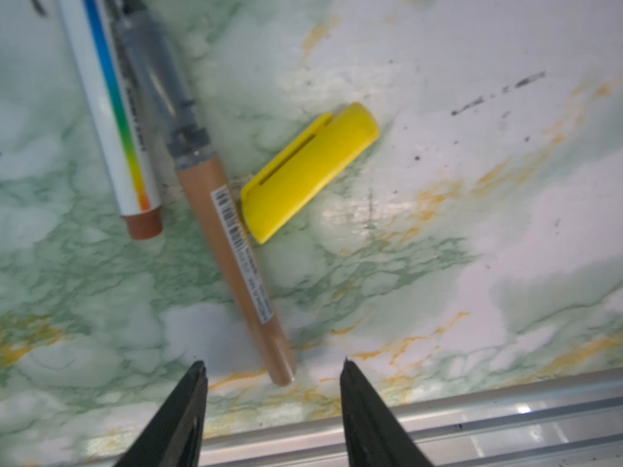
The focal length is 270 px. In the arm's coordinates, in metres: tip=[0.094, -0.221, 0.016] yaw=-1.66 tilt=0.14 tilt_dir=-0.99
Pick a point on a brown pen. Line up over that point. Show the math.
Brown pen: at (202, 177)
Where the gripper would land: (269, 372)
Gap right in the image ~ -0.017 m
Gap up in the image ~ 0.066 m
Image right, in the arm's axes = (cos(yaw), sin(yaw)) = (cos(-1.66), sin(-1.66)) = (-0.089, -0.996)
Image up, in the arm's axes = (-sin(yaw), cos(yaw)) = (0.996, -0.089)
Move = gap right * image right + gap up * image up = -0.017 * (-0.089, -0.996) + 0.066 * (0.996, -0.089) = (0.067, 0.011) m
Goal = tip + move = (0.094, -0.221) + (0.067, 0.011) = (0.161, -0.210) m
Distance to move = sqrt(0.067**2 + 0.011**2) = 0.068 m
Lined up before the move (within 0.02 m)? 0.068 >= 0.02, so no
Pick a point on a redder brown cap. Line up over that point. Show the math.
Redder brown cap: at (146, 227)
Where the gripper would land: (269, 372)
Gap right in the image ~ -0.033 m
Gap up in the image ~ 0.053 m
Image right, in the arm's axes = (cos(yaw), sin(yaw)) = (cos(-1.66), sin(-1.66)) = (-0.089, -0.996)
Image up, in the arm's axes = (-sin(yaw), cos(yaw)) = (0.996, -0.089)
Move = gap right * image right + gap up * image up = -0.033 * (-0.089, -0.996) + 0.053 * (0.996, -0.089) = (0.056, 0.028) m
Goal = tip + move = (0.094, -0.221) + (0.056, 0.028) = (0.150, -0.193) m
Distance to move = sqrt(0.056**2 + 0.028**2) = 0.063 m
Lined up before the move (within 0.02 m)? 0.063 >= 0.02, so no
